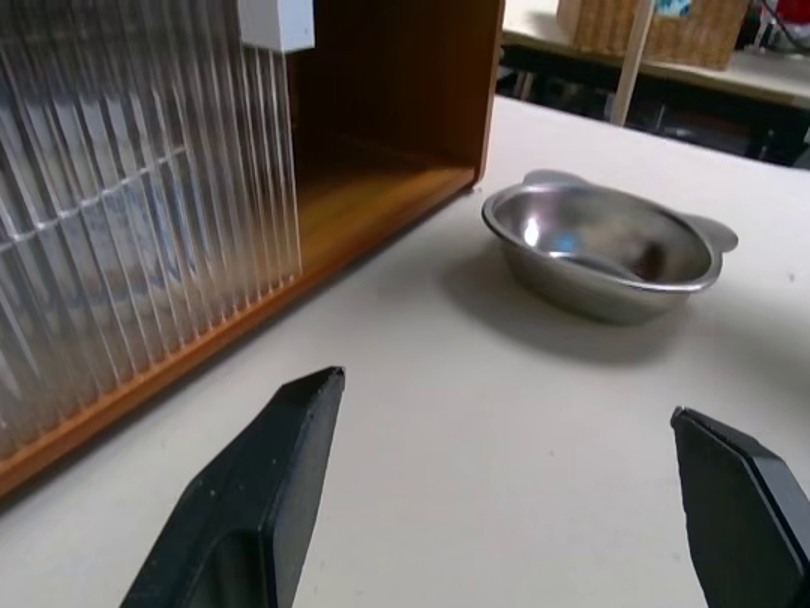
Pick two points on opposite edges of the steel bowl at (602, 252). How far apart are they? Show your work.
Actual size: about 13.5 cm
Edges: (484, 214), (708, 287)
Apparent size = sqrt((708 - 484)^2 + (287 - 214)^2) = 236 px
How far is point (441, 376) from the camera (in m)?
0.301
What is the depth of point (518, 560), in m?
0.222
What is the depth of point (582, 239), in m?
0.413
